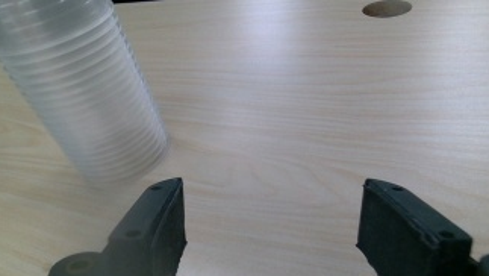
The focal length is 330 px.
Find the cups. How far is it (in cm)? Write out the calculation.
Location: (77, 84)
Edge pixels: (26, 99), (132, 52)
Size in pixels = sqrt((132 - 26)**2 + (99 - 52)**2) = 116 px
Real size ~ 6.6 cm
Depth = focal length * real size / size in pixels = 330 * 6.6 / 116 = 18.8 cm
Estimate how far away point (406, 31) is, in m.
0.305
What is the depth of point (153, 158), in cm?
22.9
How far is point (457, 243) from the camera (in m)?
0.068
